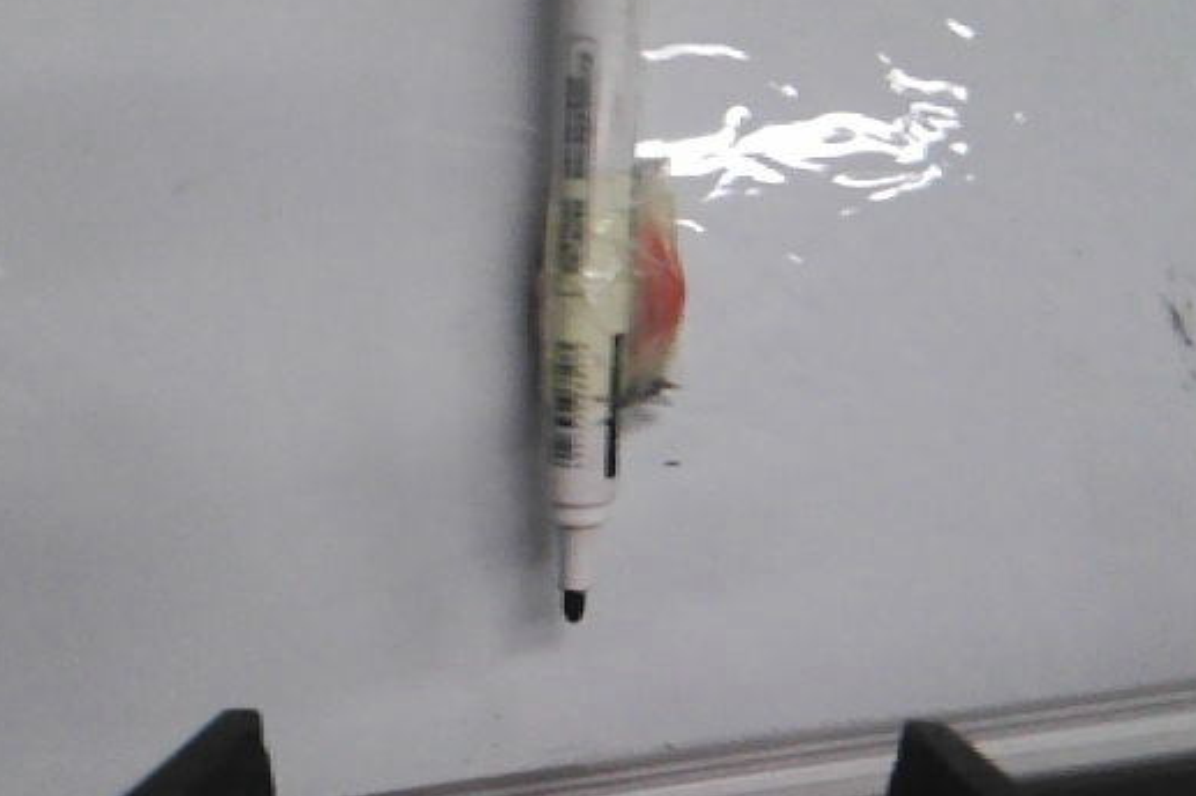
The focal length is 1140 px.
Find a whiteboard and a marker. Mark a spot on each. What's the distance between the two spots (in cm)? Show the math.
Whiteboard: pixel (190, 227), depth ≈ 21.8 cm
Marker: pixel (591, 195), depth ≈ 20.4 cm
Offset across the image ≈ 7.6 cm
Depth offset = 21.8 - 20.4 = 1.4 cm
Distance = √(offset across the image² + depth offset²) = √(7.6² + 1.4²) = 7.7 cm
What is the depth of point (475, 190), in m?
0.222
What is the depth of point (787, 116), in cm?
22.4
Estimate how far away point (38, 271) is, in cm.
21.7
